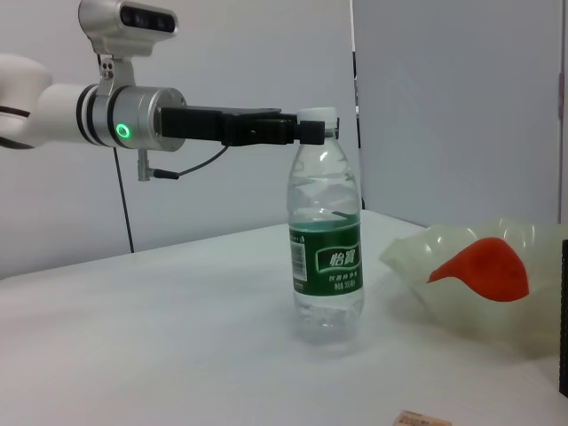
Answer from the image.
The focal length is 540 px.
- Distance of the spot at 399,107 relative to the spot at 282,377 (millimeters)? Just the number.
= 523
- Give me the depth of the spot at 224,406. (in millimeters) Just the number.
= 397
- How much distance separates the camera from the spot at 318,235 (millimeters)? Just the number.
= 429
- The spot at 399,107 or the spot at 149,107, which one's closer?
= spot at 149,107
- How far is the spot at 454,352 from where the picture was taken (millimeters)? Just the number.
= 443
